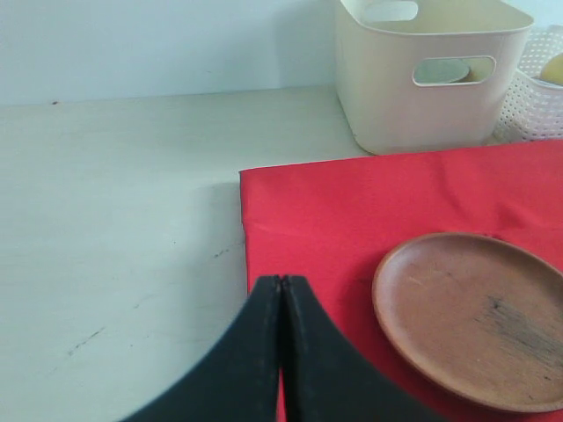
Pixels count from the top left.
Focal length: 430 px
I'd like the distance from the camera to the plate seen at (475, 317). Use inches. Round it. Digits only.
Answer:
12
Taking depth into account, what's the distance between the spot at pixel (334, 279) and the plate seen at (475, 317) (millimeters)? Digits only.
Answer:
98
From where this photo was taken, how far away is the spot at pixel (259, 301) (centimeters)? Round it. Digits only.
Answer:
10
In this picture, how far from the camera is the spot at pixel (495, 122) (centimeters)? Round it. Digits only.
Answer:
48
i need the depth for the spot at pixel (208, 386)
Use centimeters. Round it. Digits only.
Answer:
7
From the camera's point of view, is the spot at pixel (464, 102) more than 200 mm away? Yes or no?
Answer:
yes
